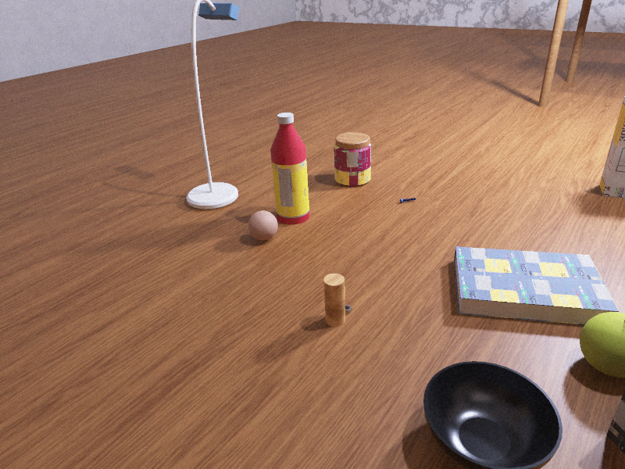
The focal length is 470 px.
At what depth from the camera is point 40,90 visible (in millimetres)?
2154

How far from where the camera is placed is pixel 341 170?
1.09 meters

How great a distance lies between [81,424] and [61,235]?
20.50 inches

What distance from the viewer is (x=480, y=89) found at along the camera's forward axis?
70.46 inches

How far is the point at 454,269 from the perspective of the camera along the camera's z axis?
31.58 inches

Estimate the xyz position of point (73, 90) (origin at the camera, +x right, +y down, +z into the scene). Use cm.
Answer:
(-107.2, -64.5, 212.1)

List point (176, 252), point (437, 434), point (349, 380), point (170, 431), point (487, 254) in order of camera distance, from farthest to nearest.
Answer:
point (176, 252) → point (487, 254) → point (349, 380) → point (170, 431) → point (437, 434)

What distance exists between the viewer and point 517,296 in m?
0.69

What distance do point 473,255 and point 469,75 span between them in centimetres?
145.3

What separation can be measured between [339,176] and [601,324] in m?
0.65

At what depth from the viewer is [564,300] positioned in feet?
2.21

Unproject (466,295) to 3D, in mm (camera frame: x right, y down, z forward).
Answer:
(226, 90, 693)

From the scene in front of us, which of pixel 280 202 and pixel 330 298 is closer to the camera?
pixel 330 298

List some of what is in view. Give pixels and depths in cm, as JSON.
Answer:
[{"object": "bowl", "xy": [491, 417], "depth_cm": 54.2}, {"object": "ball", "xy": [262, 225], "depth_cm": 87.9}, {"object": "bottle", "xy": [290, 173], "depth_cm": 90.5}, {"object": "jar", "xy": [352, 159], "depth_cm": 106.2}]

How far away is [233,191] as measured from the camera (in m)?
1.07

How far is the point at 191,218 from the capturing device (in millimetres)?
1008

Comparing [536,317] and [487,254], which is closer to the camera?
[536,317]

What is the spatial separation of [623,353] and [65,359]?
717mm
